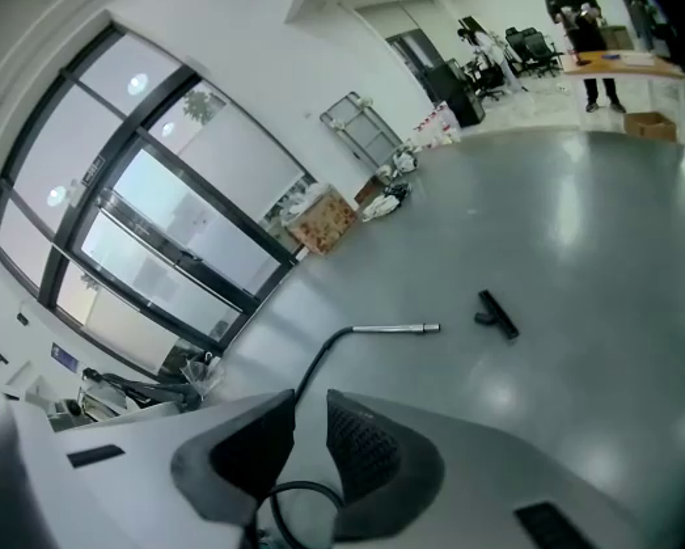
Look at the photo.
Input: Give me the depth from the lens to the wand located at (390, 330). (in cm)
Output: About 100 cm
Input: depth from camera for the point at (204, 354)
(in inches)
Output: About 83 in
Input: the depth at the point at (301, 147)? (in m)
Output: About 1.95 m
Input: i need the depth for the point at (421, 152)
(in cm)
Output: About 233 cm
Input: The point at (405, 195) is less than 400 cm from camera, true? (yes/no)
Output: Yes
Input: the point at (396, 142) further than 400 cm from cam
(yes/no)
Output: No
